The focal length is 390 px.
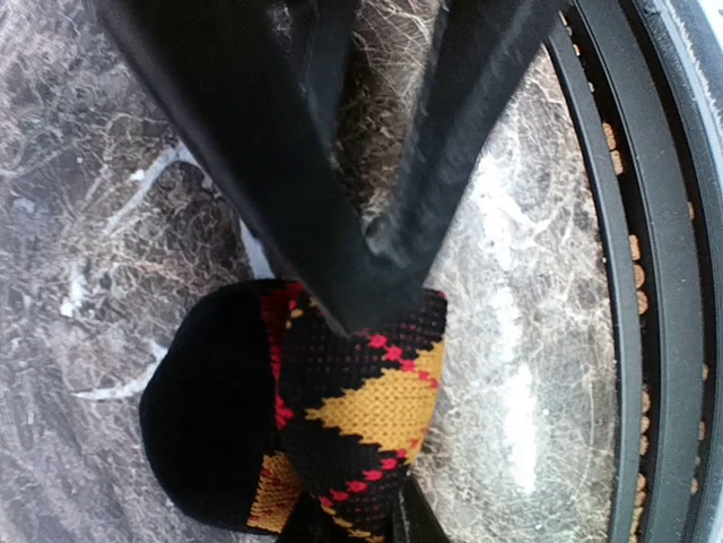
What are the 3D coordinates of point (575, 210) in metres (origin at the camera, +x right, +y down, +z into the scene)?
(0.064, -0.018, 0.097)

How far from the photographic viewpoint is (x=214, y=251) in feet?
0.349

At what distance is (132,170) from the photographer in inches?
4.29

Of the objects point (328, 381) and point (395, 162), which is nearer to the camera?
point (328, 381)

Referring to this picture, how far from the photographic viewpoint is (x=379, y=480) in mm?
65

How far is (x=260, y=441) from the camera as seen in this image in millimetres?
93

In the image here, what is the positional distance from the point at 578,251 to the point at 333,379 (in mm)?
78

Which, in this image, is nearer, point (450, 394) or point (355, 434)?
point (355, 434)

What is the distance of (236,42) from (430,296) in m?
0.058

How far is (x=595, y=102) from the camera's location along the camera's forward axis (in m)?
0.104

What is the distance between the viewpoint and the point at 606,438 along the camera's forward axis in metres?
0.096

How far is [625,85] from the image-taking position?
0.095m

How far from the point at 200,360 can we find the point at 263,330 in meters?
0.019

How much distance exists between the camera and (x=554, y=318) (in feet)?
0.322

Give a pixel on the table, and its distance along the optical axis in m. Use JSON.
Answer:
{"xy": [554, 294], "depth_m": 0.098}

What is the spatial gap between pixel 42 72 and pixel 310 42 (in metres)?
0.135

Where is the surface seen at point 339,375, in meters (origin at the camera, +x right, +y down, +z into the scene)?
(-0.002, 0.018, 0.068)
